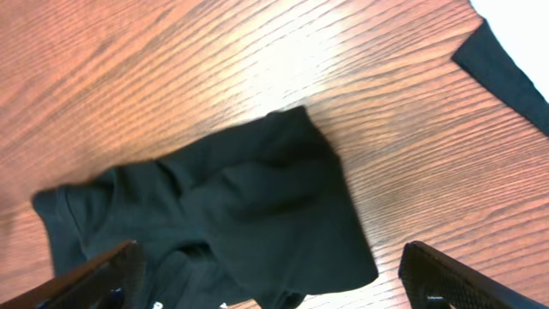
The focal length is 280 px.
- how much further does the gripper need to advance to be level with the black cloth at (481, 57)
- About 17.3 cm.
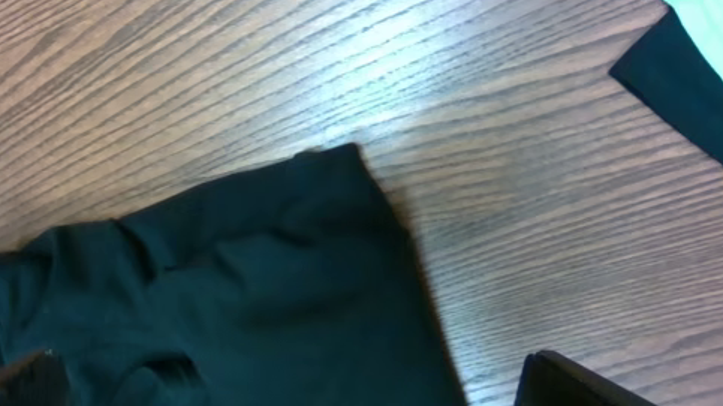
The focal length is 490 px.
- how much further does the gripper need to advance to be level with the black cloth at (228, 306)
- About 13.6 cm.
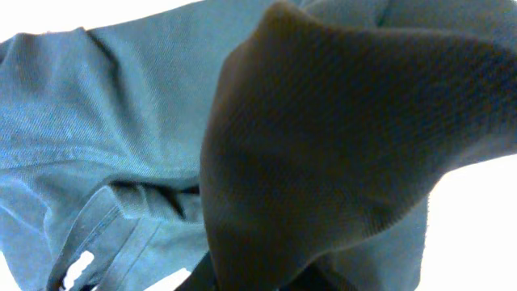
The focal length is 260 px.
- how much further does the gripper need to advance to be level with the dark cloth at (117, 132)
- About 5.6 cm.
